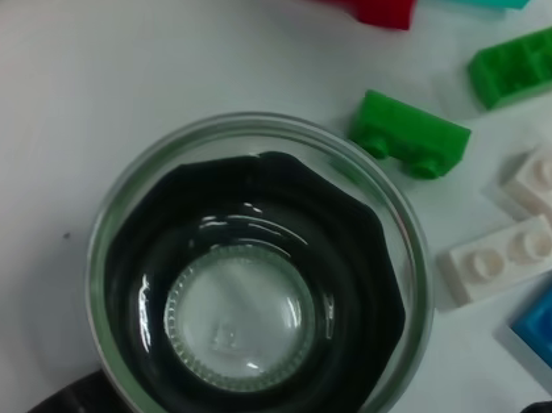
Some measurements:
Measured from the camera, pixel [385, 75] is 239 mm away.
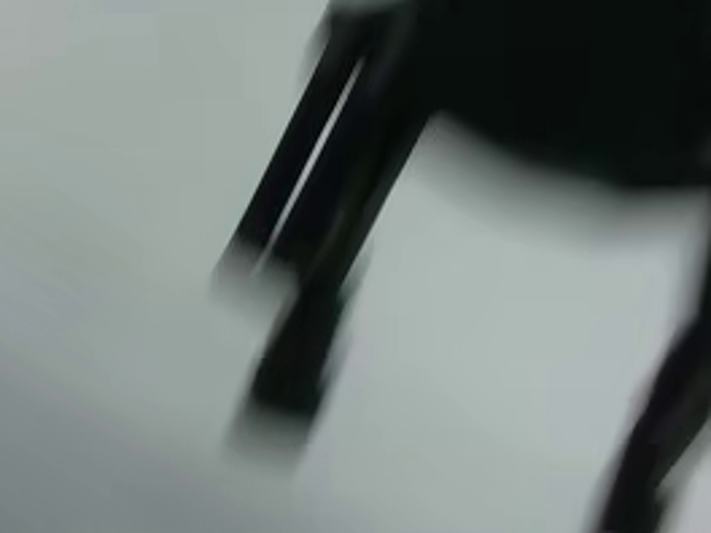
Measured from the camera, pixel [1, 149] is 490 mm away.
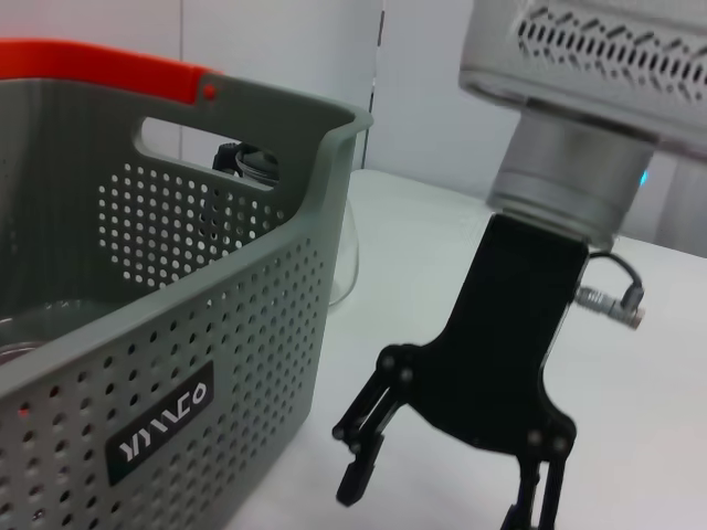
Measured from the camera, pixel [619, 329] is 589 mm away.
